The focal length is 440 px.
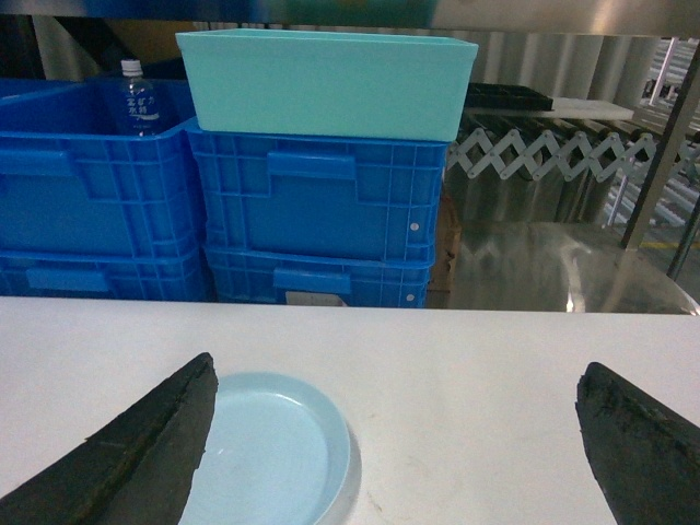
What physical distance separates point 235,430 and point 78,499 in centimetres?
35.9

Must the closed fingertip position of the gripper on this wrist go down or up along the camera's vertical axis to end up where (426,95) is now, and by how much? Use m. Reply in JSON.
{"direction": "up", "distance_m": 0.213}

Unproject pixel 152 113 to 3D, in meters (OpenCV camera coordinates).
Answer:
(-0.373, -0.290, 0.793)

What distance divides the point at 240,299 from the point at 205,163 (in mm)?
197

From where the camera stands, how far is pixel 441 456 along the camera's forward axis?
0.381 meters

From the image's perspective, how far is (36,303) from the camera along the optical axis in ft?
1.837

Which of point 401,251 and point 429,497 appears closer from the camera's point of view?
point 429,497

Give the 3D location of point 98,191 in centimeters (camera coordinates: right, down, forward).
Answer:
(-30.7, -9.5, 51.8)

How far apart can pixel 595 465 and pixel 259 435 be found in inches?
13.53

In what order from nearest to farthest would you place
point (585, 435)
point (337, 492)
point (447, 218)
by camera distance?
point (585, 435) → point (337, 492) → point (447, 218)

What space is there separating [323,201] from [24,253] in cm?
39.4

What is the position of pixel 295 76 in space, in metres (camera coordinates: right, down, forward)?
(-0.066, -0.210, 0.467)

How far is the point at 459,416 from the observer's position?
16.66 inches

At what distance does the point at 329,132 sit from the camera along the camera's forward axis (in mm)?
498

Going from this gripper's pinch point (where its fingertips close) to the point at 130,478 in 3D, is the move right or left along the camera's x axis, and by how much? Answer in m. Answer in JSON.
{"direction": "left", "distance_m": 0.044}

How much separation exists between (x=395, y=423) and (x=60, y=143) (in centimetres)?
47.1

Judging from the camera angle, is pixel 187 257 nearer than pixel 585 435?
No

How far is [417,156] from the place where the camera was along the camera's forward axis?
50.8cm

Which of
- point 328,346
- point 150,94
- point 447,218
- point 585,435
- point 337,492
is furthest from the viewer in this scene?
point 447,218

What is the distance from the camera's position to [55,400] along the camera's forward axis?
1.390 ft

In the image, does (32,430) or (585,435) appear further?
(32,430)

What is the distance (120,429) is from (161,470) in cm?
1.1

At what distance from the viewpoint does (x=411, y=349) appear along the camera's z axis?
1.659 ft

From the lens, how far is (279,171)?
1.696 feet

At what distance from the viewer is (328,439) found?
38.7 centimetres

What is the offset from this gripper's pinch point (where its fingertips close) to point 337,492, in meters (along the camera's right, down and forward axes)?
(-0.025, 0.150, 0.239)

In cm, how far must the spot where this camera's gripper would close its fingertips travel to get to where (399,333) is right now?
43.4
